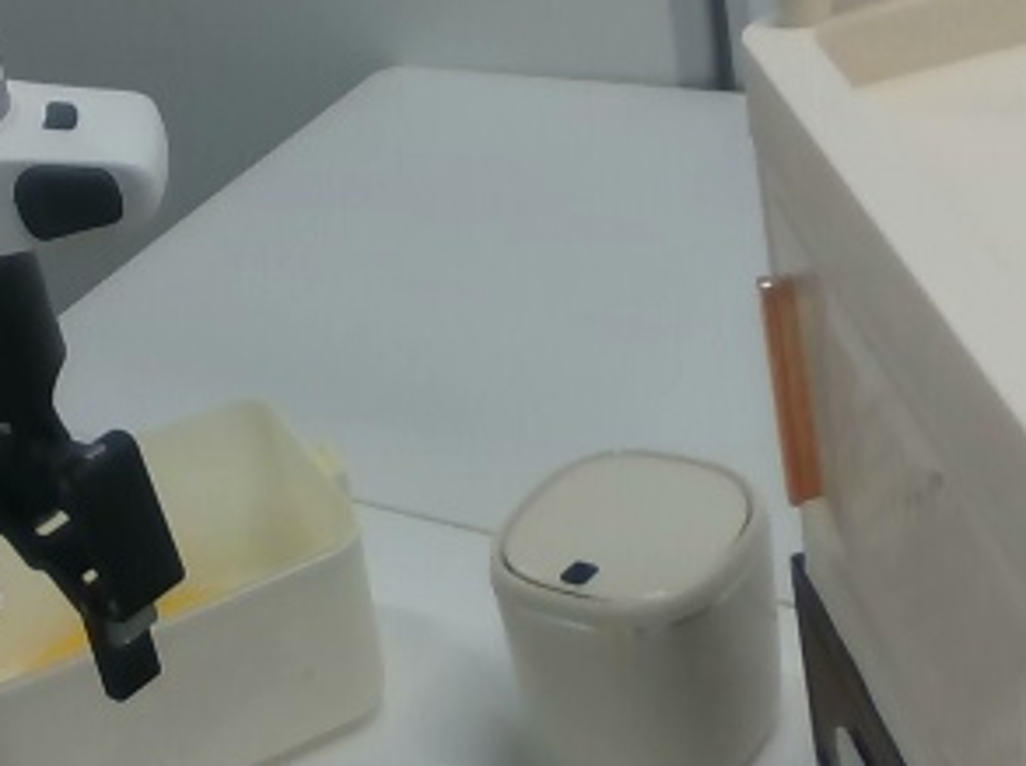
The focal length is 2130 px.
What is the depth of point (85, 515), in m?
0.686
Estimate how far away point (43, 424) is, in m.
0.704
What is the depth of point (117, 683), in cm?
73.8
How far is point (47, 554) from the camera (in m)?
0.714
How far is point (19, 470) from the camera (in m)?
0.703
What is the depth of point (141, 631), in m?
0.731
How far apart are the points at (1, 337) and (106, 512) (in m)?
0.066
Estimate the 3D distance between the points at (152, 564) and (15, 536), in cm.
4.7
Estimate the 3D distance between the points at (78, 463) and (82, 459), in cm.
0.3
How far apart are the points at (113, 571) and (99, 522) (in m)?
0.018
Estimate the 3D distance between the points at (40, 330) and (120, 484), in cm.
5.8
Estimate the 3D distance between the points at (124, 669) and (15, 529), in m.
0.064
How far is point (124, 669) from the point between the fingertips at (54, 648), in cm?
5.4
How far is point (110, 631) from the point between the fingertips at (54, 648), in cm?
6.0
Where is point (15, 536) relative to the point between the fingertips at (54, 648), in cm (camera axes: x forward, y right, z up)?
-6.4, -0.5, 4.3
